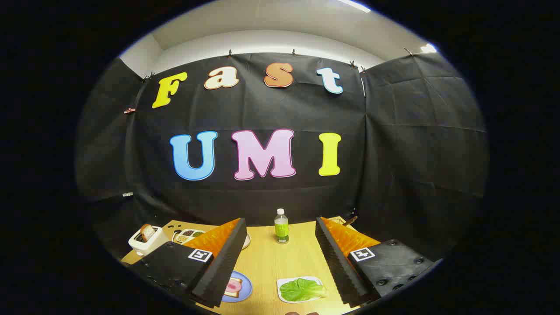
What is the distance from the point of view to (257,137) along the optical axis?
2.555 feet

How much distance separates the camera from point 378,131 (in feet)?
2.691

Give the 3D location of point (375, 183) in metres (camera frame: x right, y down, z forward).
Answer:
(0.628, 0.158, 0.828)

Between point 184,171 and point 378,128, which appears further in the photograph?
point 378,128

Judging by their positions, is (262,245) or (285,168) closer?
(262,245)

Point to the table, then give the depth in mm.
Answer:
[266, 262], 432 mm

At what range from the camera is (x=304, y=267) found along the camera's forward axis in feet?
1.285

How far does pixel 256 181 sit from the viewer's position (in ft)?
2.609

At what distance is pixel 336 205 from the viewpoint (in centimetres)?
90.1

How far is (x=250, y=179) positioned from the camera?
0.789 metres

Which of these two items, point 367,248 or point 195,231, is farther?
point 195,231

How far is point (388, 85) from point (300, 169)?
96.9 centimetres

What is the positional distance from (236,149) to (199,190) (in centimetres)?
36.4

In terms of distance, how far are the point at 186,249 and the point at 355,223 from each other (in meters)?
1.170

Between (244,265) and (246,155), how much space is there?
62.5cm

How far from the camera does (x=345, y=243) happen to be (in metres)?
0.085

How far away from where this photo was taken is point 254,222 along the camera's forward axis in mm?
806

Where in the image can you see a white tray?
(281, 298)

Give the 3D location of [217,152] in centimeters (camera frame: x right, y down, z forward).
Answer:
(-37.4, -7.3, 74.6)
